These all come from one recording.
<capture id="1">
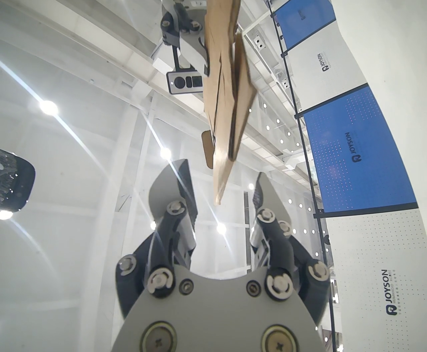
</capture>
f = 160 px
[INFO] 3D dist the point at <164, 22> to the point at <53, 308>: 3.8 m
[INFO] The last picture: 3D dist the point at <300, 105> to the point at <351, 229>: 1.9 m
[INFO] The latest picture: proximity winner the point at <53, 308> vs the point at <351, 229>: the point at <351, 229>
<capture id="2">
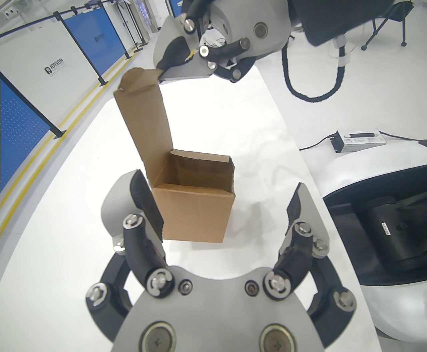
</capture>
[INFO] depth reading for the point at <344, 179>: 0.5 m
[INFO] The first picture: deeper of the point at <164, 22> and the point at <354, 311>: the point at <354, 311>
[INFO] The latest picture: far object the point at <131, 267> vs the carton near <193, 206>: the carton near <193, 206>
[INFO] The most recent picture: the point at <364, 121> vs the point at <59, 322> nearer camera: the point at <59, 322>
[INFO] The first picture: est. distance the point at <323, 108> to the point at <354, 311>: 2.4 m
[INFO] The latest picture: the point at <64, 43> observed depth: 2.1 m
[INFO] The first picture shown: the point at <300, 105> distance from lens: 2.5 m
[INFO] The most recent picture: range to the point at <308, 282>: 0.2 m
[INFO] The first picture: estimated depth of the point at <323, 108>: 2.1 m
